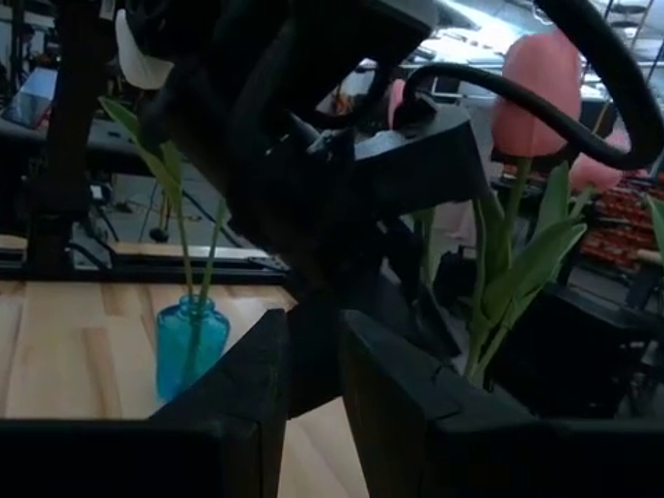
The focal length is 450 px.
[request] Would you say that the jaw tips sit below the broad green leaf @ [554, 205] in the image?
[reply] Yes.
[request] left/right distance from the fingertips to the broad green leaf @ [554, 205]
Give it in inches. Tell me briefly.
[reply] 6.5 inches to the right or so.
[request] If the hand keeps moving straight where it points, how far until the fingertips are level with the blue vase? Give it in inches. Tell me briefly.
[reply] Approx. 11.0 inches.
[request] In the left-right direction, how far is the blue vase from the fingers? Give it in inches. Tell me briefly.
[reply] Roughly 4.1 inches to the left for the blue vase.
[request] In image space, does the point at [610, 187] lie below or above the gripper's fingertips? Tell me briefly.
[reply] The point at [610, 187] appears above the gripper's fingertips in the shot.
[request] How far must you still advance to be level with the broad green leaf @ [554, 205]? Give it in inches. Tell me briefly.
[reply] Something like 7.0 inches.
